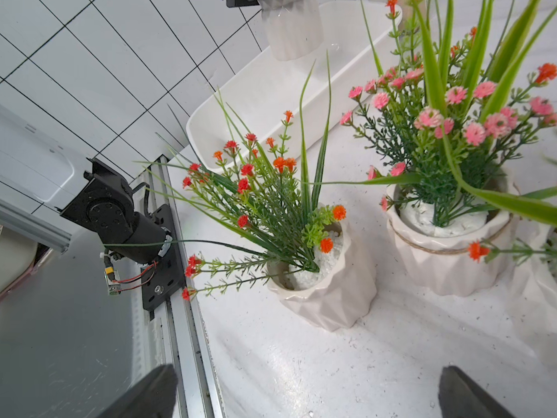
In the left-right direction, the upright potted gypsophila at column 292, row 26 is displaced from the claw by 2.4 centimeters left.
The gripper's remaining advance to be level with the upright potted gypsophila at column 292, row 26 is 40.8 centimeters.
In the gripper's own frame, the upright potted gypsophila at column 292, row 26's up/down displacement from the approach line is 15.7 centimeters up.
